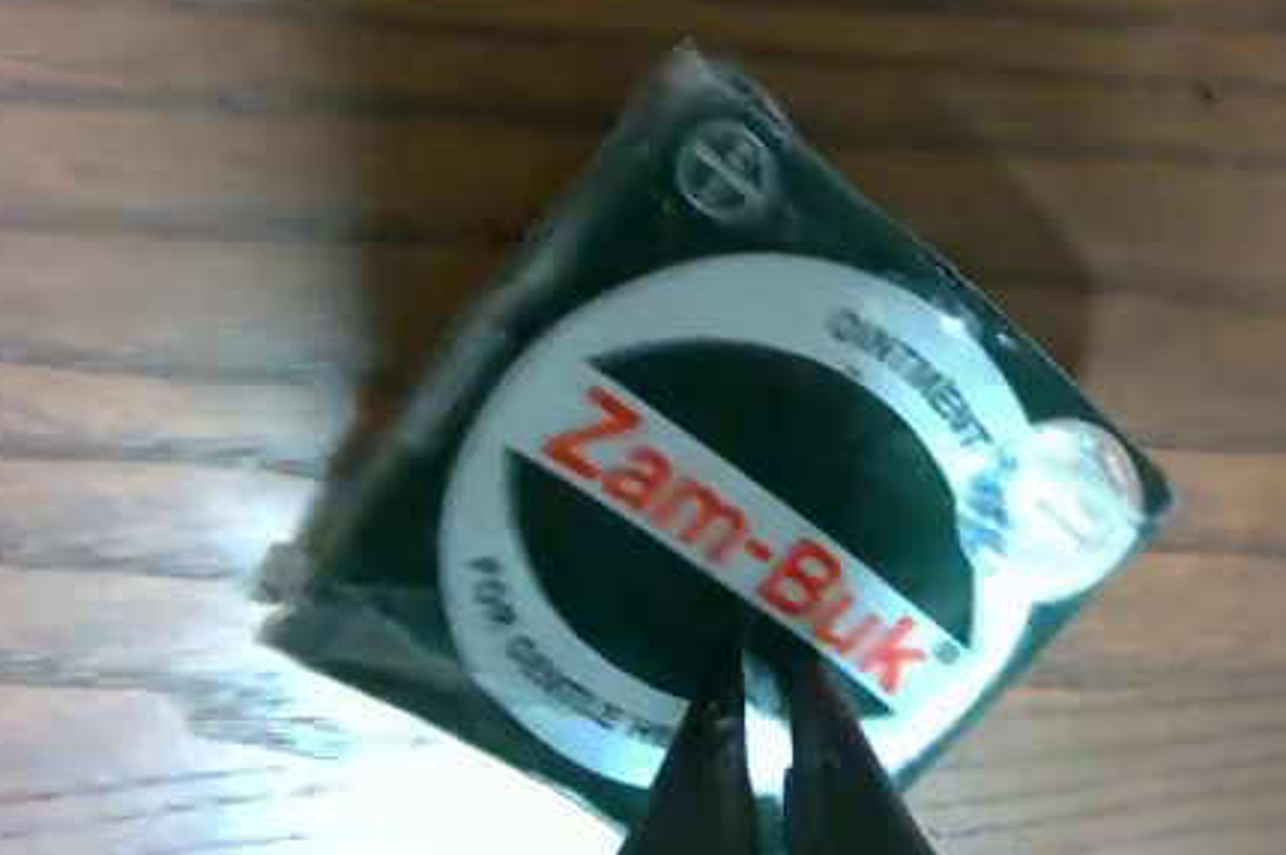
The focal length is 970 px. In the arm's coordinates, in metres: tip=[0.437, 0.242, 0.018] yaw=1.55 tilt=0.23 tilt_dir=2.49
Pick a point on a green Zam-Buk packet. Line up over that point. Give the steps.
Green Zam-Buk packet: at (731, 533)
Spot straight below the gripper: (707, 629)
Gap right in the image ≈ 0.000 m
Gap up in the image ≈ 0.020 m
Image right, in the arm's axes = (cos(yaw), sin(yaw)) = (cos(1.55), sin(1.55)) = (0.021, 1.000)
Image up, in the arm's axes = (-sin(yaw), cos(yaw)) = (-1.000, 0.021)
Move = gap right × image right + gap up × image up = 0.000 × (0.021, 1.000) + 0.020 × (-1.000, 0.021) = (-0.020, 0.000) m
Goal = tip + move = (0.437, 0.242) + (-0.020, 0.000) = (0.417, 0.242) m
Length of the move = √((-0.020)² + 0.000²) = 0.02000 m
Lined up already (within 0.02 m)? 0.02000 ≥ 0.02, so no
